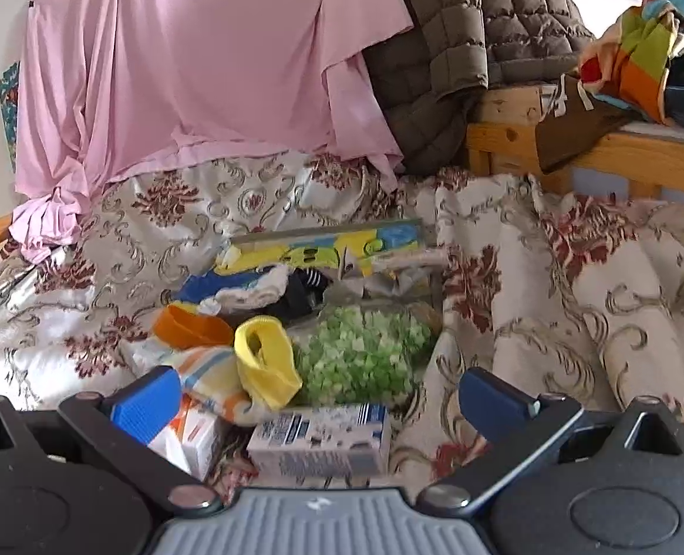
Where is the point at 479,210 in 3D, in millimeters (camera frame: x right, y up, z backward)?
(215, 102, -651)

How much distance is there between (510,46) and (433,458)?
867 millimetres

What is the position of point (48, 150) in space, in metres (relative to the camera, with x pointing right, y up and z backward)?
(-0.892, 0.385, -1.072)

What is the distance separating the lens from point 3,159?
1119 millimetres

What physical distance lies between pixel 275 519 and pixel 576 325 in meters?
0.40

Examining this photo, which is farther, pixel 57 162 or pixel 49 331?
pixel 57 162

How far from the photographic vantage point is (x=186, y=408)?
1.212 ft

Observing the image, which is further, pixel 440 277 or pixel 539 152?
pixel 539 152

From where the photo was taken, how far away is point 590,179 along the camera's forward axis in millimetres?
549

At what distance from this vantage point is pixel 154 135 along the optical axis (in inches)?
43.63

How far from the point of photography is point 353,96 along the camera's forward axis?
93.6 cm

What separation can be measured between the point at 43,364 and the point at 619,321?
59.6 cm

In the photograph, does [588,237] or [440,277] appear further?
[440,277]

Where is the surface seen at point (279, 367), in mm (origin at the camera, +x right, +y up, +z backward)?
(-54, -80, -377)

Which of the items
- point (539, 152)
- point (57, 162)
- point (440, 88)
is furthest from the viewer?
point (57, 162)

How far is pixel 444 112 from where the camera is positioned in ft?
2.86

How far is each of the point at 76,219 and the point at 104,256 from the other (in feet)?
0.96

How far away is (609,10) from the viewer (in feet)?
4.42

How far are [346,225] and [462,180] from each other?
0.22 m

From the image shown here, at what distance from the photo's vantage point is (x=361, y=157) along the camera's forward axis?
3.168 feet

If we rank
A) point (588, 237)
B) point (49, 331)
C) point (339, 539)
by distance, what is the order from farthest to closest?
point (49, 331) > point (588, 237) > point (339, 539)

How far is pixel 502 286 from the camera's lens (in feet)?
1.46
